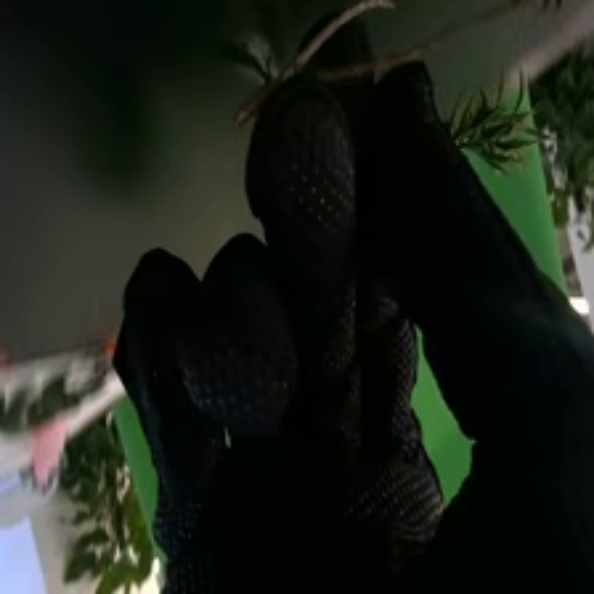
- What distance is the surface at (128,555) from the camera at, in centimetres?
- 264.8cm.
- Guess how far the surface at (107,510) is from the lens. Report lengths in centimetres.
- 261.3cm.
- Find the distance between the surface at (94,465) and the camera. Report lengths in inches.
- 102.5in.
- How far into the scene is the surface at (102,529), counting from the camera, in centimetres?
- 257.6cm.
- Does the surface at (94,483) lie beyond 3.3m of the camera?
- No.
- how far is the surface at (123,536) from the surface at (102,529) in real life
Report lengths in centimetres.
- 17.4cm.
